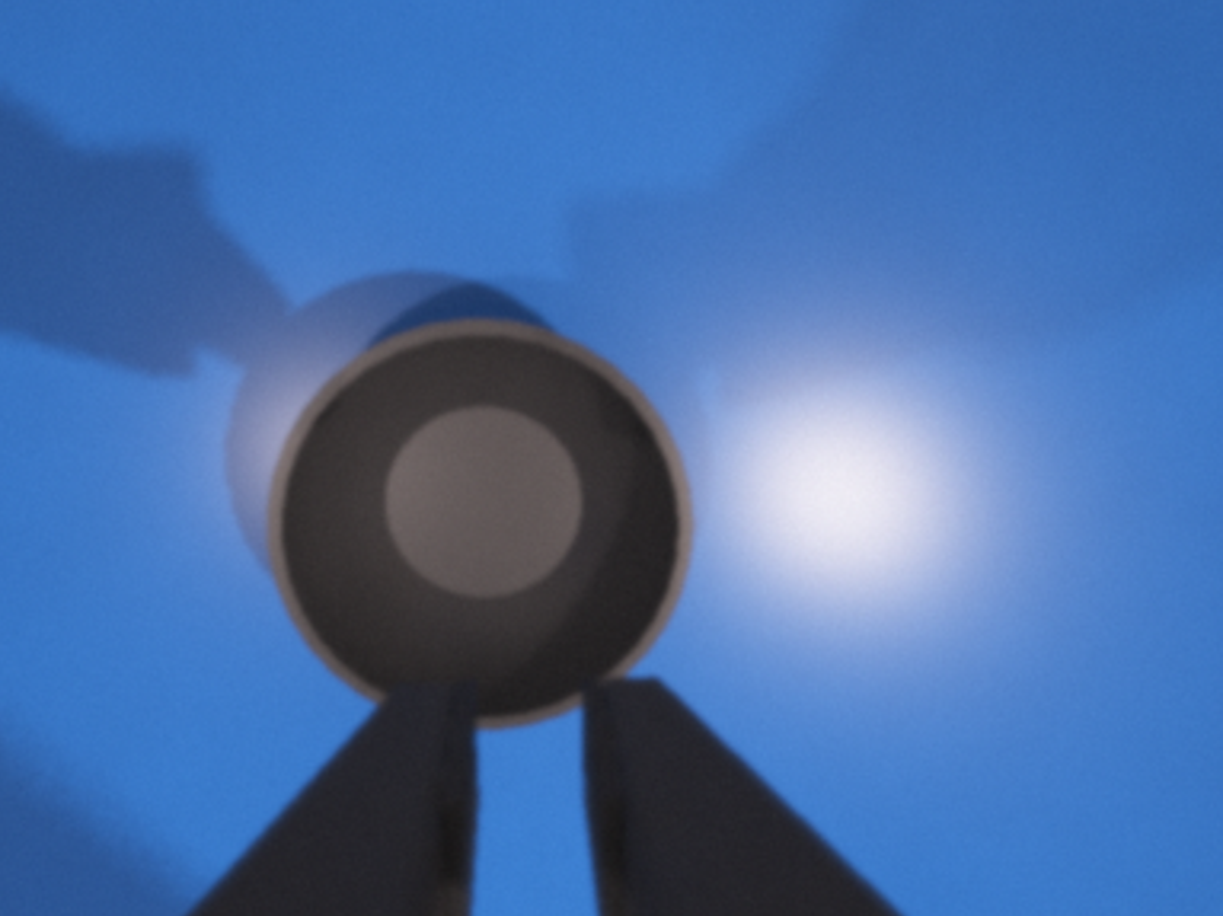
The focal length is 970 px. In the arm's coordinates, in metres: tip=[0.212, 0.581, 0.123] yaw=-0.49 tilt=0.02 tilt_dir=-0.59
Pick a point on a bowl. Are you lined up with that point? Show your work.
Bowl: at (480, 518)
Spot straight below the gripper: (511, 489)
Gap right in the picture ~ -0.007 m
Gap up in the picture ~ -0.007 m
Picture right, in the arm's axes = (cos(yaw), sin(yaw)) = (cos(-0.49), sin(-0.49)) = (0.882, -0.471)
Picture up, in the arm's axes = (-sin(yaw), cos(yaw)) = (0.471, 0.882)
Move = gap right * picture right + gap up * picture up = -0.007 * (0.882, -0.471) + (-0.007) * (0.471, 0.882) = (-0.009, -0.003) m
Goal = tip + move = (0.212, 0.581) + (-0.009, -0.003) = (0.203, 0.578) m
Length of the move = sqrt((-0.009)**2 + (-0.003)**2) = 0.009 m
Lined up (within 0.02 m)? 0.009 < 0.02, so yes
